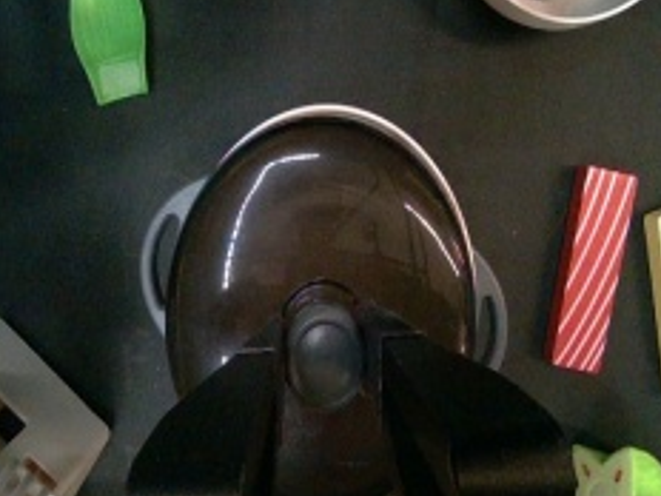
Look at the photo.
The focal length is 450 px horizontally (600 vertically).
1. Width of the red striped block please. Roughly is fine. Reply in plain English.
About 3 cm.
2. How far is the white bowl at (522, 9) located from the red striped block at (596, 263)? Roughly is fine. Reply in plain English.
10 cm
